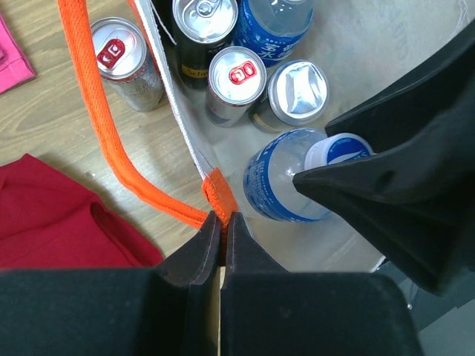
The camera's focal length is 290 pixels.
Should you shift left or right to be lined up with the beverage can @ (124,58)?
Left.

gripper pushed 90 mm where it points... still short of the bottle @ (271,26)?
Yes.

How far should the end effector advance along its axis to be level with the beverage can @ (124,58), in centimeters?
15.3 cm.

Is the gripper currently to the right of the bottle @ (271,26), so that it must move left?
No.

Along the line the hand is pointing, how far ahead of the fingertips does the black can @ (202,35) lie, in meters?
0.164 m.

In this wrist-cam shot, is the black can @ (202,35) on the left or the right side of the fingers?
Left.

